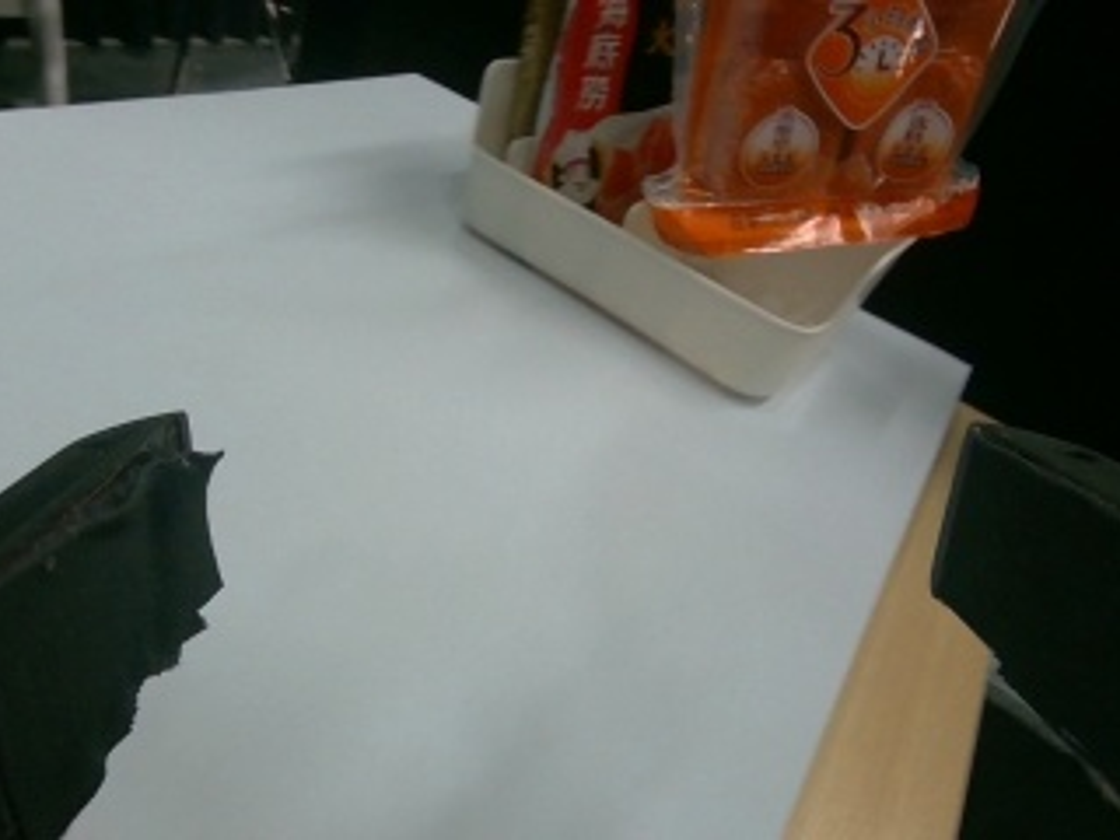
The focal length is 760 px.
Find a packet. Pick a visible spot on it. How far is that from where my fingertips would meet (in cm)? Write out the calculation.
Where the fingertips would meet: pixel (566, 464), depth ~ 11.2 cm
Packet: pixel (827, 85), depth ~ 32.3 cm
Forward = object depth - fingertip depth = 32.3 - 11.2 = 21.1 cm
Right of the fingertips ~ 13.3 cm
Down from the fingertips ~ -15.0 cm
Distance = sqrt(forward**2 + right**2 + down**2) = sqrt(21.1**2 + 13.3**2 + (-15.0)**2) = 29.1 cm
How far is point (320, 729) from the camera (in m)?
0.203
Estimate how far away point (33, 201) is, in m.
0.358
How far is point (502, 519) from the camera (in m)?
0.282
